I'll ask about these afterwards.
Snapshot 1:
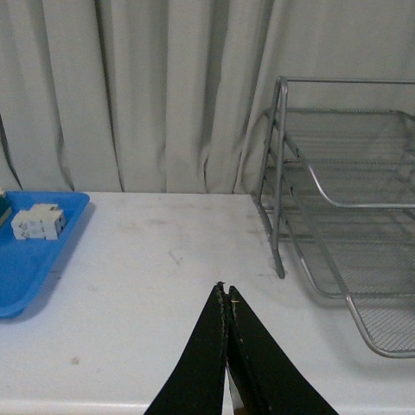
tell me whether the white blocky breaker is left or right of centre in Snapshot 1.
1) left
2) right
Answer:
1)
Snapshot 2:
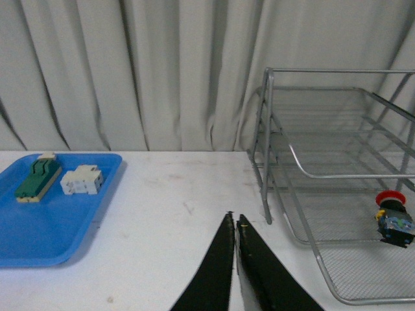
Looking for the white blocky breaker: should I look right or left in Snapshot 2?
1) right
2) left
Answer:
2)
